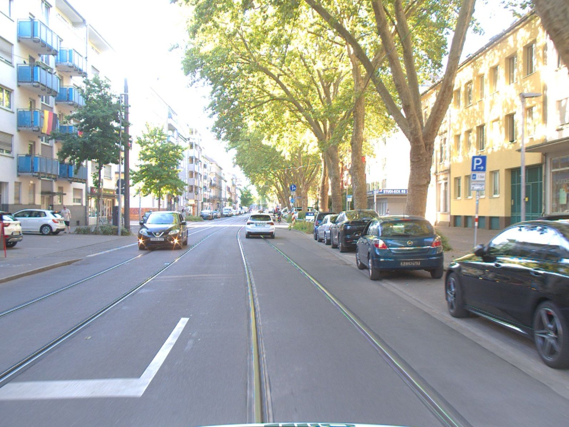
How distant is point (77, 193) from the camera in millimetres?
48634

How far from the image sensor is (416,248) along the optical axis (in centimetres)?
1303

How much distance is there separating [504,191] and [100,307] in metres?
34.2

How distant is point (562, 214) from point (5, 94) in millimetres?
35826

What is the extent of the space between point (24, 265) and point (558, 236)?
14223 mm

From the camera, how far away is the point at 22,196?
123 ft

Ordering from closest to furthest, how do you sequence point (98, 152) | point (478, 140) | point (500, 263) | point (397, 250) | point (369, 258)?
point (500, 263) → point (397, 250) → point (369, 258) → point (98, 152) → point (478, 140)

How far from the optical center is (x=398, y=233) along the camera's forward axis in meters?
13.1

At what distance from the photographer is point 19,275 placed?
13.6 meters

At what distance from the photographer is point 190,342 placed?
6821mm

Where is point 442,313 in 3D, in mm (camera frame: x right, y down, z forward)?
(2488, 1505, 9095)

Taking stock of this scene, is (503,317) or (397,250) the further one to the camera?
(397,250)

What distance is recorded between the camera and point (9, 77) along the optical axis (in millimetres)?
35533

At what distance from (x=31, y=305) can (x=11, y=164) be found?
29.6 m

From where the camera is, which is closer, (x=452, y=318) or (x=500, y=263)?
(x=500, y=263)

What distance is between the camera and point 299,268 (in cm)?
1620

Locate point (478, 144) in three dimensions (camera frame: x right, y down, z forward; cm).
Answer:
(1462, -497, 4328)

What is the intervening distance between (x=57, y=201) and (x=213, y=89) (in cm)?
1458

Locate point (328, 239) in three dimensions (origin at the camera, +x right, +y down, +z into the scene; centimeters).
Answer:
(212, 119, 2786)

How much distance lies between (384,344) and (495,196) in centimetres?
3613

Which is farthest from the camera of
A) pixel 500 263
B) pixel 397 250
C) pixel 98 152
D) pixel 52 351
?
pixel 98 152

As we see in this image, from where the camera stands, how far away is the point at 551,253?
624 cm

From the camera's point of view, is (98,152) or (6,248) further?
(98,152)
